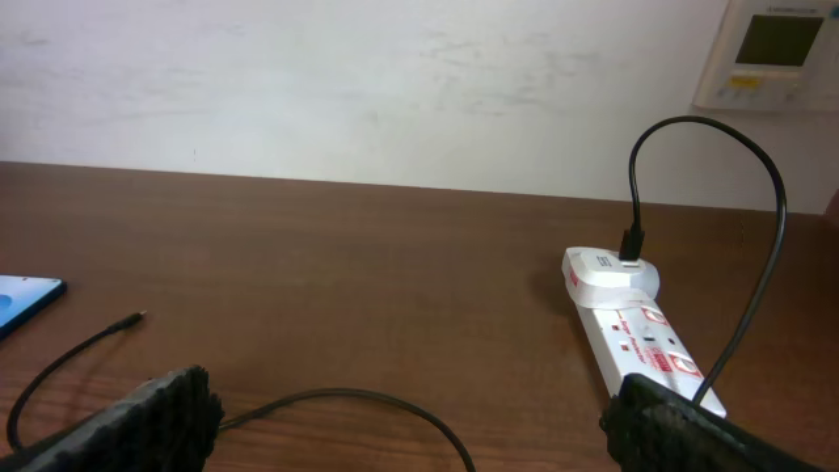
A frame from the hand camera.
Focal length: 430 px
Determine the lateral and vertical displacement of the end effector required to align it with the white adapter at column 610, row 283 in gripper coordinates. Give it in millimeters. It's 157 mm right and 109 mm down in the gripper's frame.
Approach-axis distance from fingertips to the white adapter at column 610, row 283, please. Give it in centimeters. Close to 22.7 cm.
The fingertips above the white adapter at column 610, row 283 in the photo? No.
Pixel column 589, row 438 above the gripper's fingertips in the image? No.
